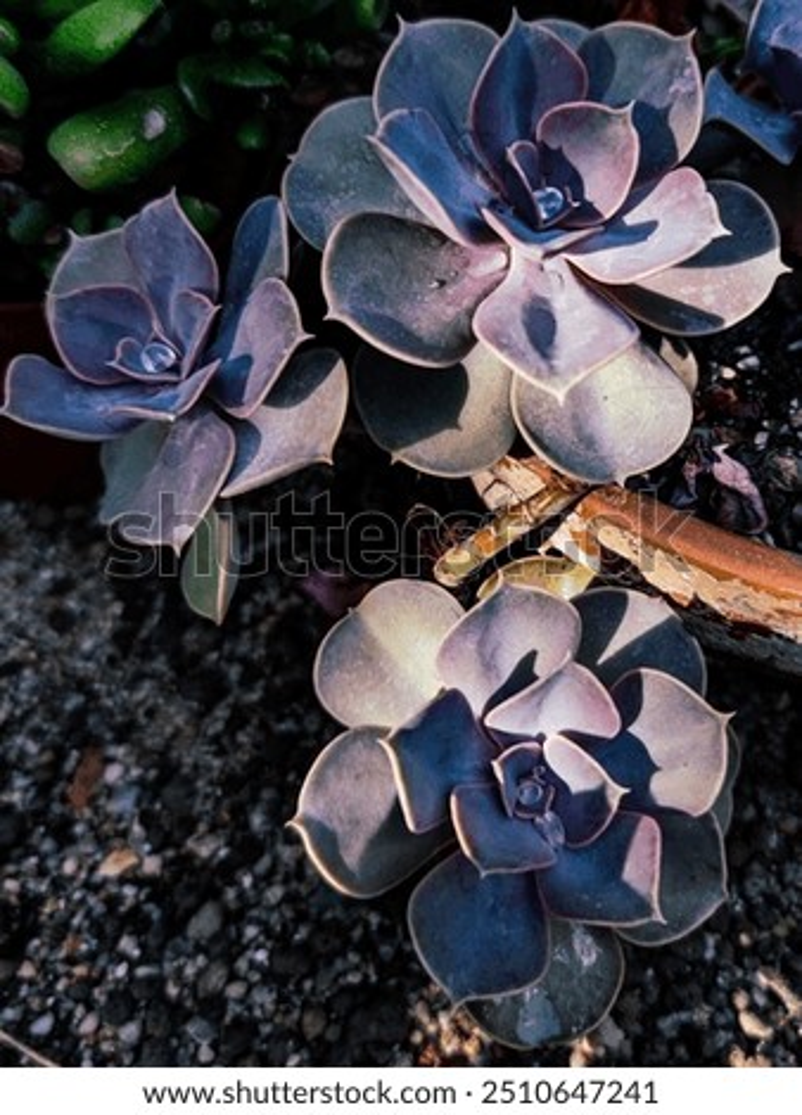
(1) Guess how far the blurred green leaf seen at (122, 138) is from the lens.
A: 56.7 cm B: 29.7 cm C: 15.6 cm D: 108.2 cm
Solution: A
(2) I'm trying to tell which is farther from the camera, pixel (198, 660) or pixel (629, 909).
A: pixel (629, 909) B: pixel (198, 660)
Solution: B
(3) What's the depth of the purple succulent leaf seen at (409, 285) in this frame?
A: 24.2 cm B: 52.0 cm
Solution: B
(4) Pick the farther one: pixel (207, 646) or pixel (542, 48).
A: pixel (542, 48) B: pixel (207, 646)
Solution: B
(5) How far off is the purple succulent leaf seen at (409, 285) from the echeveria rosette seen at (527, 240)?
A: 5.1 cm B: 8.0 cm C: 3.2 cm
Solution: C
